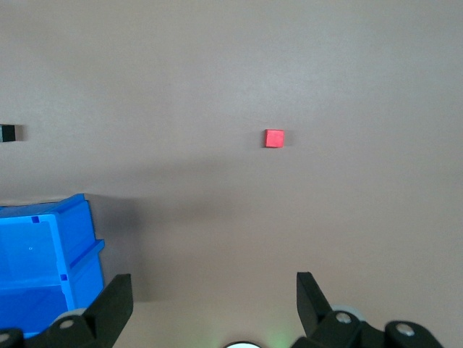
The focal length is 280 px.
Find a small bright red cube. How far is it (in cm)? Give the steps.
Location: (273, 135)
Endpoints: (265, 138), (283, 138)
Apparent span = 283 - 265 = 18 px
Real span ≈ 3.9 cm
Distance from the camera = focal length * real span / apparent span = 280 * 3.9 / 18 = 60.7 cm
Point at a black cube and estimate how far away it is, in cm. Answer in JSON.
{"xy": [7, 130], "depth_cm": 60.1}
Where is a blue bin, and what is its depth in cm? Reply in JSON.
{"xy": [51, 268], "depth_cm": 66.2}
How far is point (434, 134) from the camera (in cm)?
60.6
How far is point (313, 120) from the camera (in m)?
0.604
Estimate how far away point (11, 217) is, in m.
0.487
